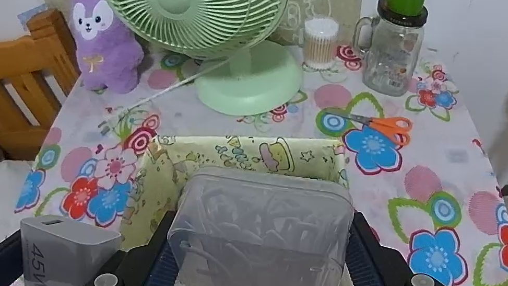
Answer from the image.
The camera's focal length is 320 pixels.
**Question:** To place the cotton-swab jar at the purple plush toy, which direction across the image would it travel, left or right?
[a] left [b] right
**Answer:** [a]

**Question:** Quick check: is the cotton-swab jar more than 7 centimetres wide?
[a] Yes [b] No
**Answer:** [b]

